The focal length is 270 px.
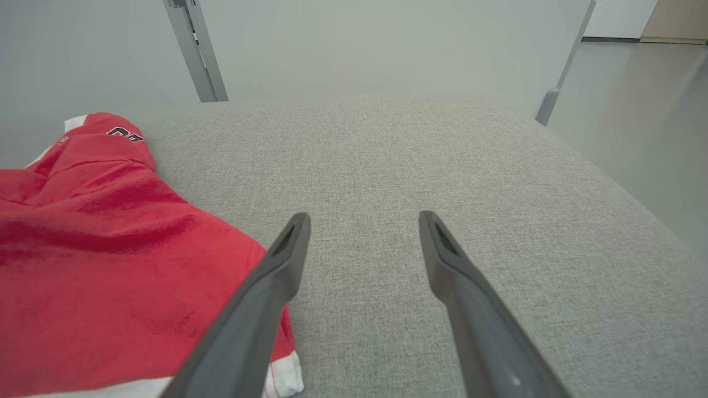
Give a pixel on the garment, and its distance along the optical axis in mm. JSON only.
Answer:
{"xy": [83, 266], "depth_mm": 158}

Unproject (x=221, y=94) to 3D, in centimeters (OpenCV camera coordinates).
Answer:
(-35.3, -28.3, 72.6)

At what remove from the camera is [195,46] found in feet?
2.13

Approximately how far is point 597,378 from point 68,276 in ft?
1.00

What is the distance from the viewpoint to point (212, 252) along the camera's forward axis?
0.17m

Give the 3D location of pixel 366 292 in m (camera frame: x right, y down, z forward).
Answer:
(0.009, 0.059, 0.172)

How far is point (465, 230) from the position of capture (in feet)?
0.68

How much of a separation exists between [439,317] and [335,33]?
699mm

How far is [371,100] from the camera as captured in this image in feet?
1.32

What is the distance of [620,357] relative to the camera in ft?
0.48

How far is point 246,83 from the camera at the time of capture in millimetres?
718

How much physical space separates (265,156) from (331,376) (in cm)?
20.6

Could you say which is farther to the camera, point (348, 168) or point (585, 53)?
point (585, 53)

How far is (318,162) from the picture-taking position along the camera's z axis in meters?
0.27

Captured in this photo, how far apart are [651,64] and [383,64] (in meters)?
3.05

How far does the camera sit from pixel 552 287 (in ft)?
0.57

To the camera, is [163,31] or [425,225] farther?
[163,31]

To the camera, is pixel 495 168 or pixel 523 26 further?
pixel 523 26
